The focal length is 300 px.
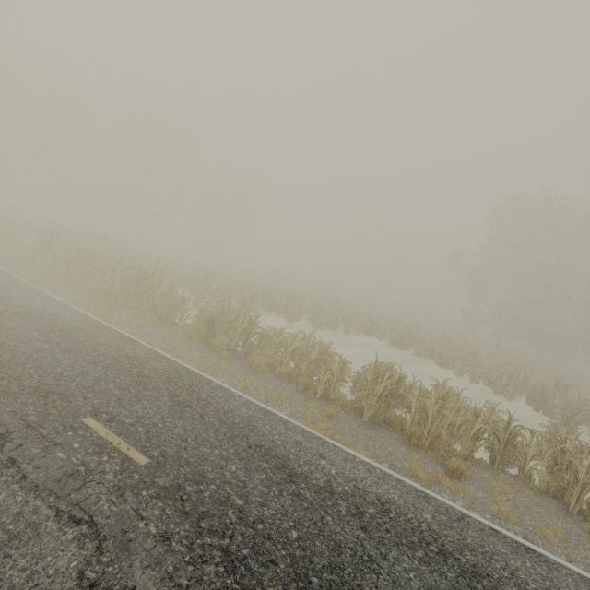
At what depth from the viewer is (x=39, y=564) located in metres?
3.49

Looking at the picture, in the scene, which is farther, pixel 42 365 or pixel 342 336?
pixel 342 336

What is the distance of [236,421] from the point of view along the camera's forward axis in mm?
7254

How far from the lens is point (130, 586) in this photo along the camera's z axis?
138 inches

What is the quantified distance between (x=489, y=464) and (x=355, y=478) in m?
5.74

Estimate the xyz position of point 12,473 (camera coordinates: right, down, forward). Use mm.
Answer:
(-4265, 2693, 4453)

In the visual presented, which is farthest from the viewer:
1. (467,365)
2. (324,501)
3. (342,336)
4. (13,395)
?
(342,336)

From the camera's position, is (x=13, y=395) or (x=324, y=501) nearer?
(x=324, y=501)

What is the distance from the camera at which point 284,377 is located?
11086 millimetres

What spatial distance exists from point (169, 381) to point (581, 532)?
11.0 metres

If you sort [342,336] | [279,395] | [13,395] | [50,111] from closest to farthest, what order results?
1. [13,395]
2. [279,395]
3. [342,336]
4. [50,111]

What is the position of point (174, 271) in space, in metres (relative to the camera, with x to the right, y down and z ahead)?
(-8.18, -1.60, 20.06)

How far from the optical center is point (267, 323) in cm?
2039

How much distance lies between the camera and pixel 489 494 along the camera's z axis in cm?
756

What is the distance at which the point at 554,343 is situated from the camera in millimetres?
29266

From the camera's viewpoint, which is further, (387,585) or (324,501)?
(324,501)

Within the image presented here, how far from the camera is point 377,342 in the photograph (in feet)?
78.0
